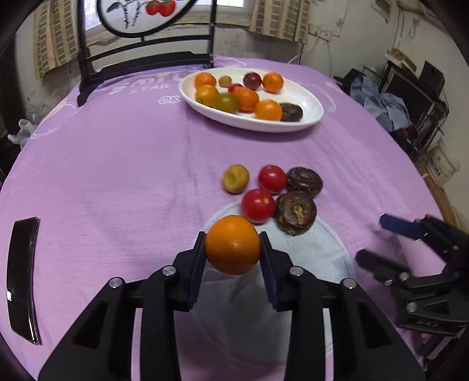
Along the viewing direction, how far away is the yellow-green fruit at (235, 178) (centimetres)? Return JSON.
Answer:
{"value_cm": 16.3}
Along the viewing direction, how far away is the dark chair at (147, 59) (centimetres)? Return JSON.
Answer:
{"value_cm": 32.4}
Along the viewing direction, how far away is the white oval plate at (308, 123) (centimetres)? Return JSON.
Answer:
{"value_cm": 21.7}
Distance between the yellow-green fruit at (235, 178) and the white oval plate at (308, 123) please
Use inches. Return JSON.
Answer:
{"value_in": 5.5}
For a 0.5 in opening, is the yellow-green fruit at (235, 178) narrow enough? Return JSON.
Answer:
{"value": false}
